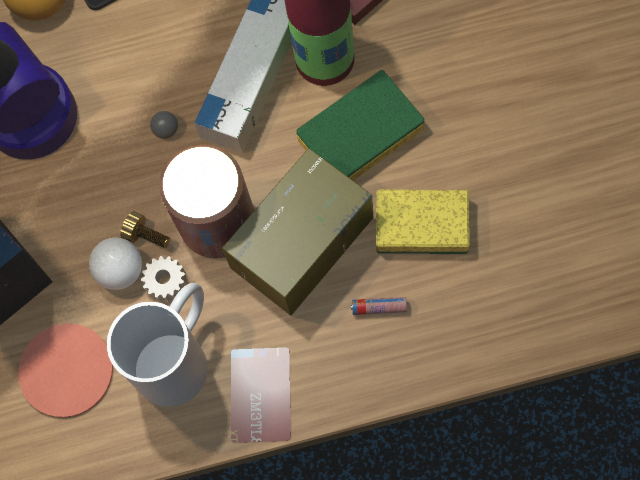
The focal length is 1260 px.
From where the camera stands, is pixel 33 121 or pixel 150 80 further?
pixel 150 80

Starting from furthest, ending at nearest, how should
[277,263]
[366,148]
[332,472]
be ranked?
[332,472] > [366,148] > [277,263]

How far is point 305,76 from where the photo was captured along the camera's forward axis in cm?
124.1

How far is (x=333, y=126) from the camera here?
1.205 meters

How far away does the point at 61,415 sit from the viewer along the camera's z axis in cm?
115.5

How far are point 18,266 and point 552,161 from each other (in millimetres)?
506

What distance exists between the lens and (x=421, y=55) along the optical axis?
1.249m

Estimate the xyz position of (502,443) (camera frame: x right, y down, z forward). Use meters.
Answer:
(0.265, 0.296, 1.838)

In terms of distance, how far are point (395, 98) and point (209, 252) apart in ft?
0.758

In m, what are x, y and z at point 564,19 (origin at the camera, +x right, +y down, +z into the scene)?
(0.242, -0.218, 1.252)

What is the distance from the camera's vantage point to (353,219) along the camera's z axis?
113.9cm

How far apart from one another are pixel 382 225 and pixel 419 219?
35 millimetres

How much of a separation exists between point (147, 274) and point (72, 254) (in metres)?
0.084

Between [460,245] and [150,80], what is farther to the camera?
[150,80]

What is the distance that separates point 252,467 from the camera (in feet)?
6.069

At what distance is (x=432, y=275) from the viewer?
117.9cm

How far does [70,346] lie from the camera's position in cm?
117.5
